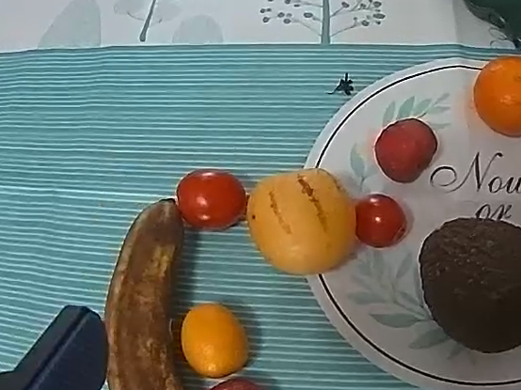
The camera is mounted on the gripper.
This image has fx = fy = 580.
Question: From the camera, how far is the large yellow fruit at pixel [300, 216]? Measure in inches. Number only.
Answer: 10.2

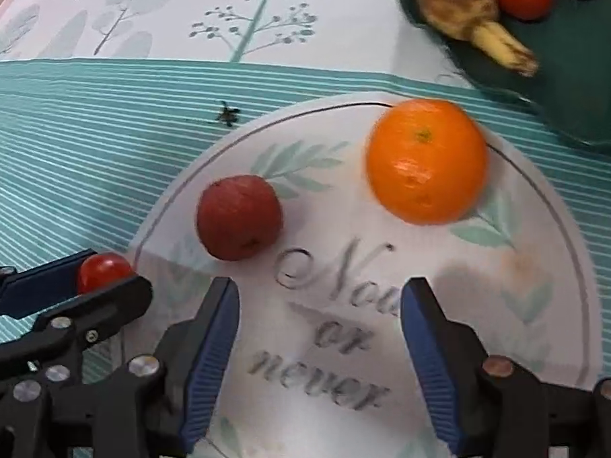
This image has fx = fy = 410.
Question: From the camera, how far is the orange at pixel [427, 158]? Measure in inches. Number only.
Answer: 5.1

